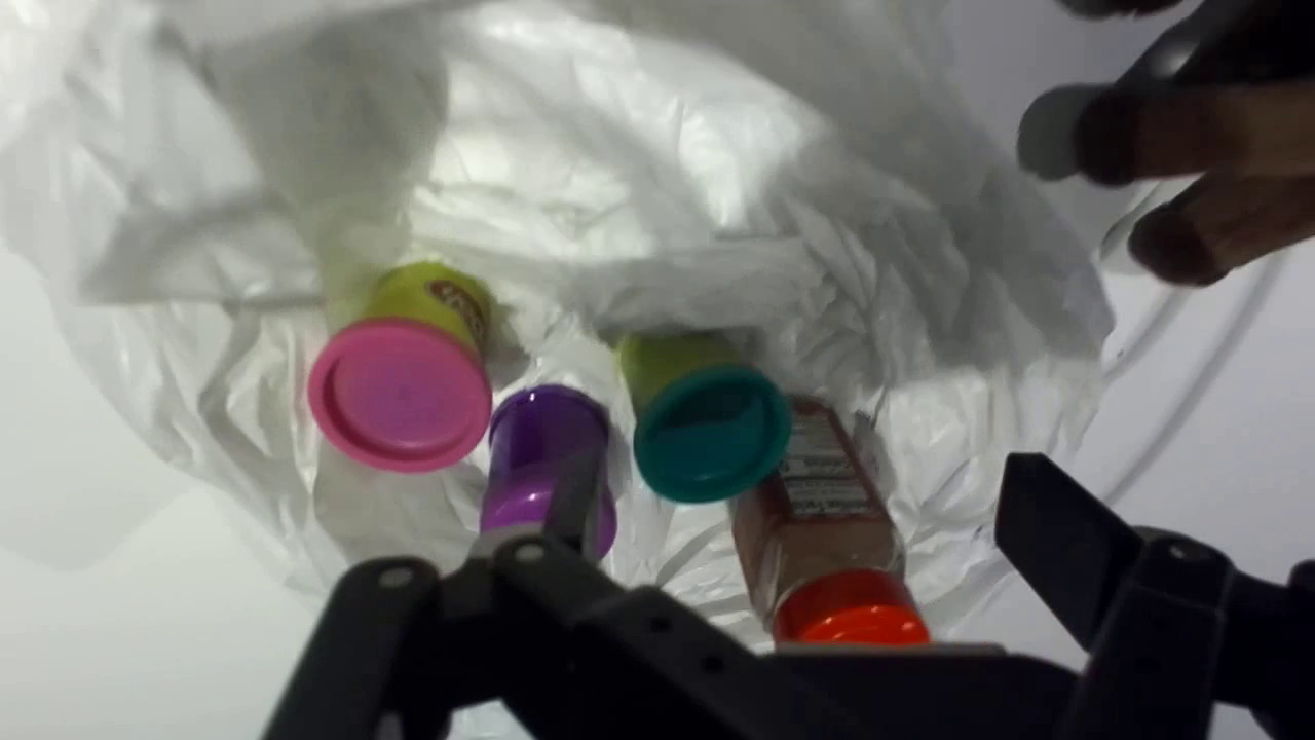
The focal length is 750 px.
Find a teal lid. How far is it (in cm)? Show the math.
Pixel: (714, 422)
Opposite edges: (640, 471), (784, 399)
Apparent size = √((784 - 640)² + (471 - 399)²) = 161 px
True size ≈ 5.0 cm
Distance from the camera = focal length × true size / apparent size = 750 × 5.0 / 161 = 23.3 cm
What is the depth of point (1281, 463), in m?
0.353
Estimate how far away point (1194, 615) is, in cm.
9.4
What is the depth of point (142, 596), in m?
0.325
